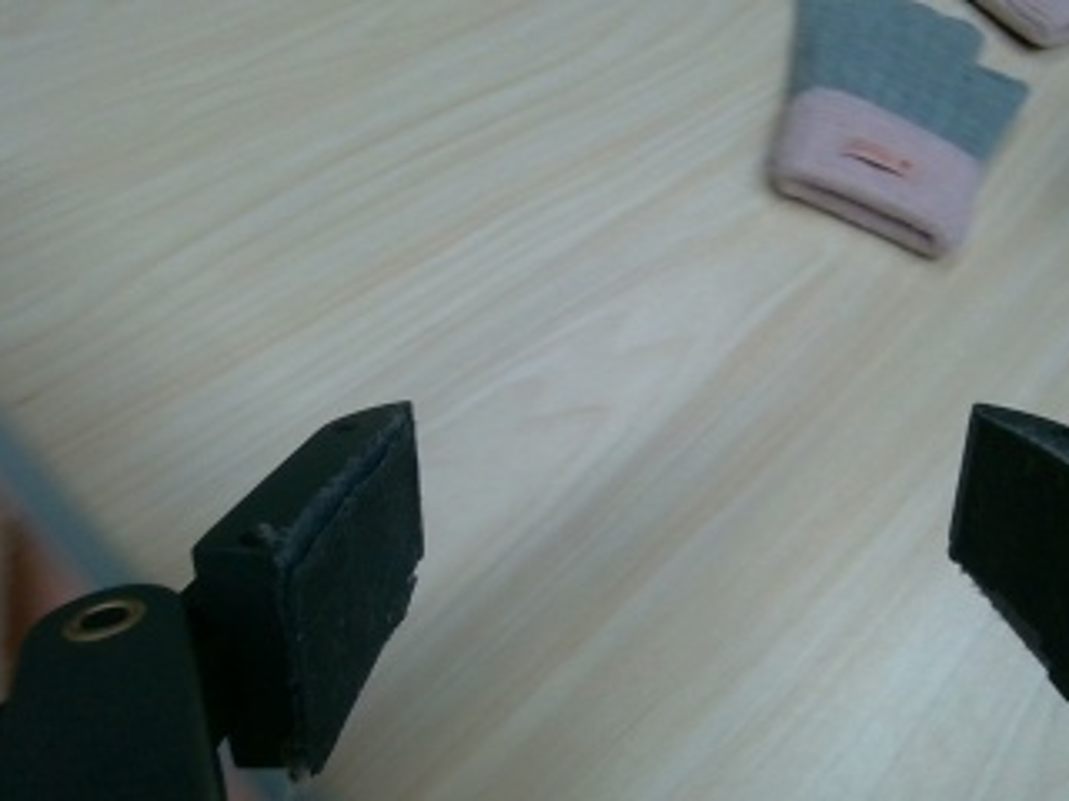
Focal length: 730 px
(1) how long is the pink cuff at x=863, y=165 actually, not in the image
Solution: 0.082 m
